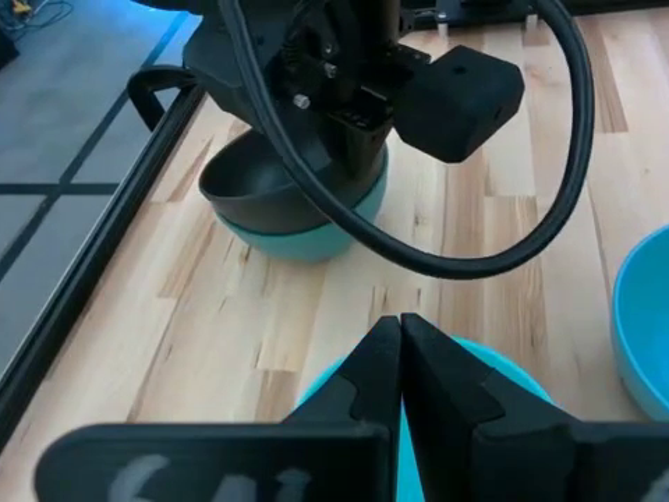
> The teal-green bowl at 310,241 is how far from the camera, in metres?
~0.355 m
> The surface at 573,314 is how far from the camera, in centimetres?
~31.9 cm
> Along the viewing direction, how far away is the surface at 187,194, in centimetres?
~49.5 cm
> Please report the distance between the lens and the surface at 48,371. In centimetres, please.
~39.2 cm
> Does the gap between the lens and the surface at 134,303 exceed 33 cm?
yes
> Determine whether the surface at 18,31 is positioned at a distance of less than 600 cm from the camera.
yes
